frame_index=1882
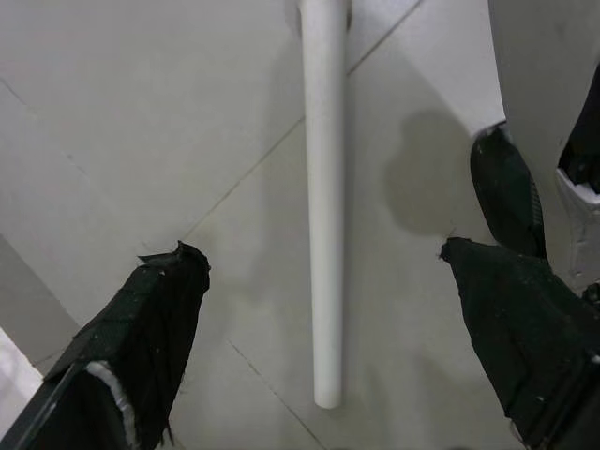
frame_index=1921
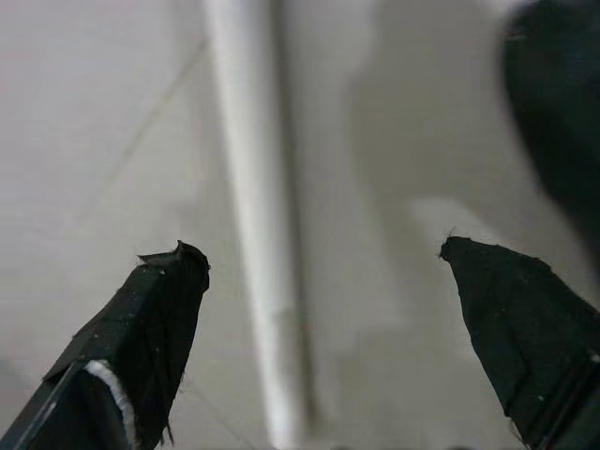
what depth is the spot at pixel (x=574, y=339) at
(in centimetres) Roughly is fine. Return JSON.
{"value_cm": 6}
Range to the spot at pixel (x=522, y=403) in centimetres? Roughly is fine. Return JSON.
{"value_cm": 7}
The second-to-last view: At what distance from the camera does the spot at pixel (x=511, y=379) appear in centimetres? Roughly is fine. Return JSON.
{"value_cm": 8}
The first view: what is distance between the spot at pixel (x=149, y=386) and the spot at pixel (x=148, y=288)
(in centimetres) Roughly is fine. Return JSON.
{"value_cm": 2}
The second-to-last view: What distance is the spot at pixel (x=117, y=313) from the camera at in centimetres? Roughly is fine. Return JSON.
{"value_cm": 7}
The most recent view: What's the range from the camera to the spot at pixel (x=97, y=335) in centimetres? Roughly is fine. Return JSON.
{"value_cm": 6}
